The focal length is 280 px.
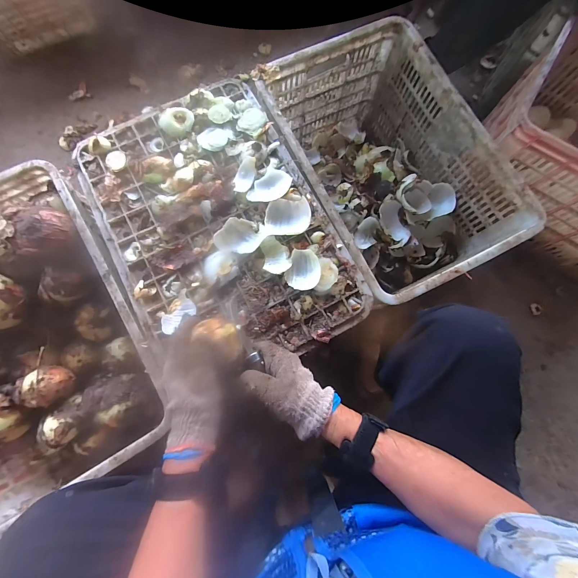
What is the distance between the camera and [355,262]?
0.47 meters

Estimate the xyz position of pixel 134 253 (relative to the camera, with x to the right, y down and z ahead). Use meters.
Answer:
(-0.254, -0.059, 0.457)

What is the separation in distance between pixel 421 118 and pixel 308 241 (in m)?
0.47

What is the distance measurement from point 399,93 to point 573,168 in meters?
0.41

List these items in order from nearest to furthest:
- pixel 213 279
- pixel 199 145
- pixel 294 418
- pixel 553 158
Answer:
1. pixel 294 418
2. pixel 213 279
3. pixel 199 145
4. pixel 553 158

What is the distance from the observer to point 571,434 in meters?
0.65

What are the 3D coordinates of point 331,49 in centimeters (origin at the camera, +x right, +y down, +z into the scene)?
(9.0, -51.1, 59.3)

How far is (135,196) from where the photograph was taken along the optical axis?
0.48 meters

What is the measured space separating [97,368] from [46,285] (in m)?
0.18

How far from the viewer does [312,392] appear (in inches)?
12.65

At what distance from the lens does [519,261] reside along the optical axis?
75.5cm

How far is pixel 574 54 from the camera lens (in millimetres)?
736

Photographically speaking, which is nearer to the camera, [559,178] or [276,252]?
[276,252]

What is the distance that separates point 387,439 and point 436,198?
0.60 m

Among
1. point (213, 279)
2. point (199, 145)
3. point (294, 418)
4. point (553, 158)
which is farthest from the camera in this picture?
point (553, 158)

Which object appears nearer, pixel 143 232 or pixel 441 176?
pixel 143 232

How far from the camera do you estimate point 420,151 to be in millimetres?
703

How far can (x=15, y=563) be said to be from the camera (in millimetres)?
290

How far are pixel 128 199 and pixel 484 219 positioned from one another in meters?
0.73

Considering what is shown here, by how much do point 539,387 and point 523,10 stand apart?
88.2cm

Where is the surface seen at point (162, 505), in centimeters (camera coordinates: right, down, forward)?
(-12.2, 20.8, 26.7)

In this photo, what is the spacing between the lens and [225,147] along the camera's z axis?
0.49 m
